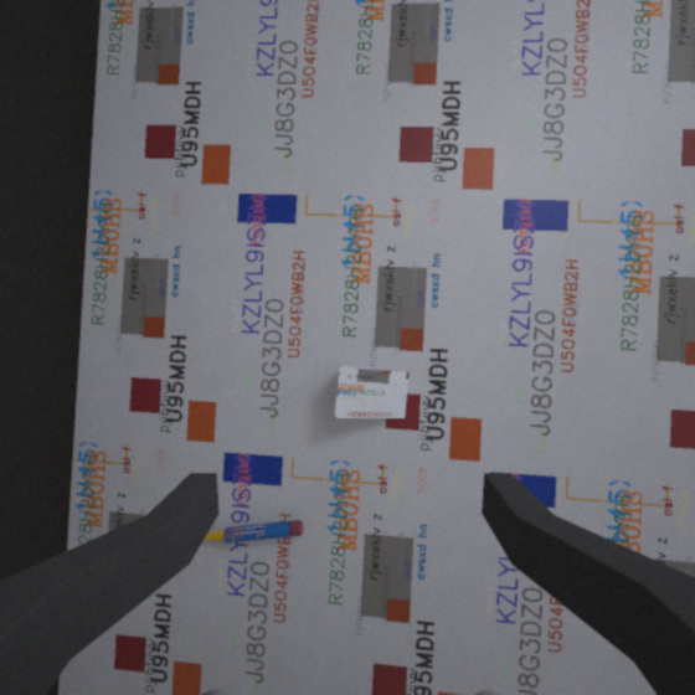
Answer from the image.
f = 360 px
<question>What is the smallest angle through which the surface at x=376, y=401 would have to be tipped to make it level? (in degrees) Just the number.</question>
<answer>30</answer>
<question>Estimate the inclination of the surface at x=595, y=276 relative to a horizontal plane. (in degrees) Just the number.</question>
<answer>0</answer>
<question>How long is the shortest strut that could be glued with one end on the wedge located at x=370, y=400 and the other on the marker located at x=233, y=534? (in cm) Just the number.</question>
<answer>9.9</answer>
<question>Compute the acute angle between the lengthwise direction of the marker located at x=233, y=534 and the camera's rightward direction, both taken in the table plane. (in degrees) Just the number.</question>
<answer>7</answer>
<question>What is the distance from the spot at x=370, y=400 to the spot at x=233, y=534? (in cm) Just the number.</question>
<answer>16.5</answer>
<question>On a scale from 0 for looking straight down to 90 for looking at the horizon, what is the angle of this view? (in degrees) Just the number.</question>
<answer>4</answer>
